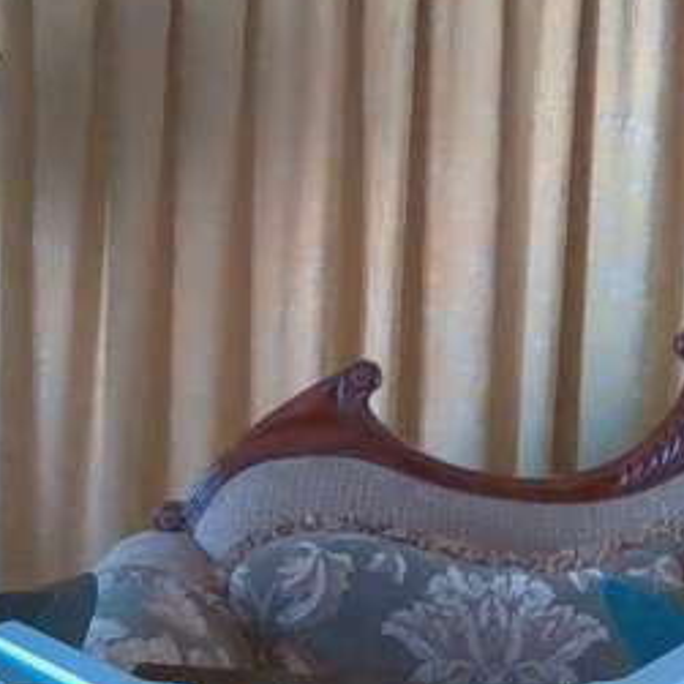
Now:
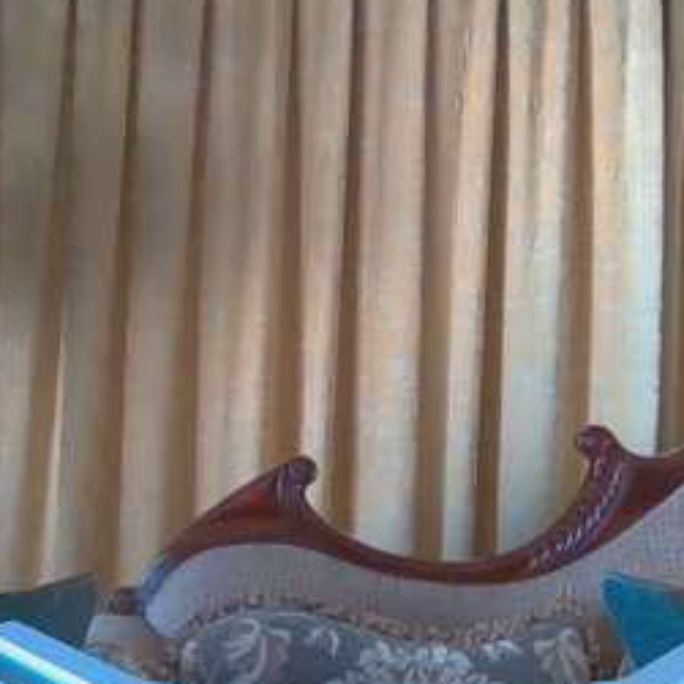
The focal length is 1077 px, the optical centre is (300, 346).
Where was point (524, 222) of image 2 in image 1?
[615, 98]
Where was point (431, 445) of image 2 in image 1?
[507, 348]
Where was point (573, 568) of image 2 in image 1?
[670, 486]
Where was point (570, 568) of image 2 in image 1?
[667, 486]
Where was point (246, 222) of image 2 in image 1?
[304, 102]
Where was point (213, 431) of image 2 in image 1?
[269, 333]
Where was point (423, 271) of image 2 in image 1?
[500, 155]
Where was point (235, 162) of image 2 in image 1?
[291, 35]
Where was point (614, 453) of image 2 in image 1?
out of view
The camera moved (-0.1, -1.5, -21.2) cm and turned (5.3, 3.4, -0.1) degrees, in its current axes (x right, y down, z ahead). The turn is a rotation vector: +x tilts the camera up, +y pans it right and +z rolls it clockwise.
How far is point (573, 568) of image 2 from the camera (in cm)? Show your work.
Same point in image 1: (670, 486)
Lens distortion: small
With the camera's turn undone = (670, 486) rotated by (-5.3, -3.4, 0.1) degrees = (605, 586)
Shift in x = 605 - 573 = 32 px
Pixels from centre = 605 - 300 = 305 px
Depth = (focal length * move right - pixels from centre * move ahead) / shift = (1077 * (-0.1) - 305 * (-21.2)) / 32 = (-107.7 - (-6466)) / 32 = 6358.3 / 32 = 198.7 cm
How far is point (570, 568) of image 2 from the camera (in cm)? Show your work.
Same point in image 1: (667, 486)
Lens distortion: small
With the camera's turn undone = (667, 486) rotated by (-5.3, -3.4, 0.1) degrees = (602, 586)
Shift in x = 602 - 570 = 32 px
Pixels from centre = 602 - 300 = 302 px
Depth = (focal length * move right - pixels from centre * move ahead) / shift = (1077 * (-0.1) - 302 * (-21.2)) / 32 = (-107.7 - (-6402.4)) / 32 = 6294.7 / 32 = 196.7 cm
